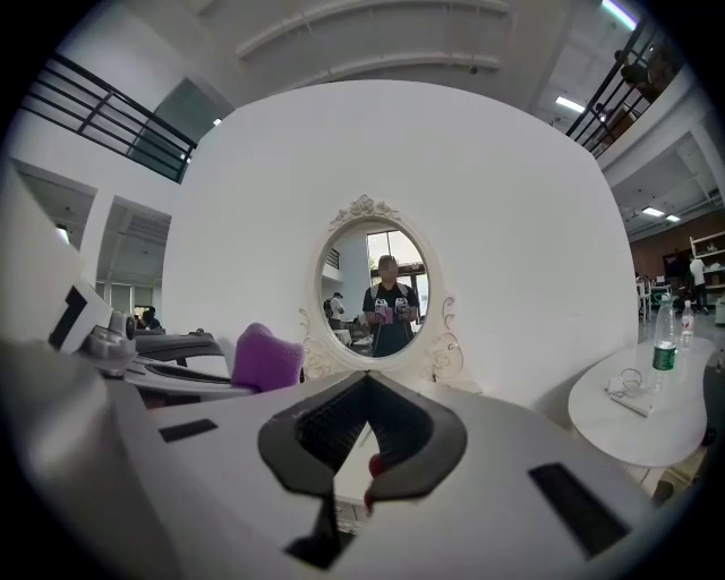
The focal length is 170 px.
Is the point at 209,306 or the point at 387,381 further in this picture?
the point at 209,306

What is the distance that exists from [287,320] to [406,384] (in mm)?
716

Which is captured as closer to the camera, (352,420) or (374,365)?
(352,420)

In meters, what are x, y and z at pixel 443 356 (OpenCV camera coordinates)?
(0.277, 0.244, 0.563)

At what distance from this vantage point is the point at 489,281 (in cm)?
55.0

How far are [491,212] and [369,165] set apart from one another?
55.6 cm

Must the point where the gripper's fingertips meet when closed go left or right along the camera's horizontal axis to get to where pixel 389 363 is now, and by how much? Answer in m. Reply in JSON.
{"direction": "right", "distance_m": 0.093}

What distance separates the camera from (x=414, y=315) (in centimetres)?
63.1

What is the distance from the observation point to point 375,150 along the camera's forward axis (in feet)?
2.234

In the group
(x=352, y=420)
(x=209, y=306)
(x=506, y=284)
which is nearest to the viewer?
(x=352, y=420)

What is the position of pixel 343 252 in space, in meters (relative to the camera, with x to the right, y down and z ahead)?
(-0.096, -0.155, 0.709)

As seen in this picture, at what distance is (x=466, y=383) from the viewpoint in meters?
0.532

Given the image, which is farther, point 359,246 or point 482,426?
point 359,246

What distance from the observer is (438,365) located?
0.564 m

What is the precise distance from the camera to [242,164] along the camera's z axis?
2.807 ft

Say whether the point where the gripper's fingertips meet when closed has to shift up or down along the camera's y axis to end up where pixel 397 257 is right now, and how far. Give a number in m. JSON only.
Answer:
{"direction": "up", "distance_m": 0.176}

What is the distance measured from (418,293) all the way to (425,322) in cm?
11.1

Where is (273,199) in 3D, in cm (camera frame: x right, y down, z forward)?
(-47.8, -45.7, 76.1)

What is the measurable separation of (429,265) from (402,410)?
584 millimetres

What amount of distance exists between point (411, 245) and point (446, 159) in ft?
1.483

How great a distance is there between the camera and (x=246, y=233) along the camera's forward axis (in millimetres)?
781

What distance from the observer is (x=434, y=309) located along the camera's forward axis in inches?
22.82

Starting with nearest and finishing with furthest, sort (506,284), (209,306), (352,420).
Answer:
(352,420) → (506,284) → (209,306)

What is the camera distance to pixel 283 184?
0.758 meters

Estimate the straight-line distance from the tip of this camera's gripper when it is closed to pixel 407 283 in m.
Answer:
0.572

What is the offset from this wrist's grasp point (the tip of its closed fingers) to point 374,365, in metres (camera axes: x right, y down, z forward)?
(0.037, 0.242, 0.518)

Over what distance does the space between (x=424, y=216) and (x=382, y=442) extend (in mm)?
683
